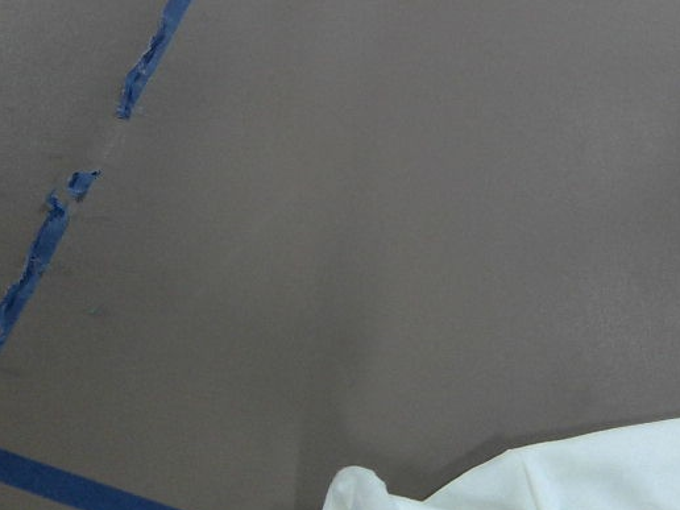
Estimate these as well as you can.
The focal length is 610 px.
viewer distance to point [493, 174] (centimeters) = 27.4
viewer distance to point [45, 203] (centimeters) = 25.4
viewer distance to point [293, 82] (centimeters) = 28.3
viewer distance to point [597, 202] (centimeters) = 27.3
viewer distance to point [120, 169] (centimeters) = 26.1
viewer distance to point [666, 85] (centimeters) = 29.9
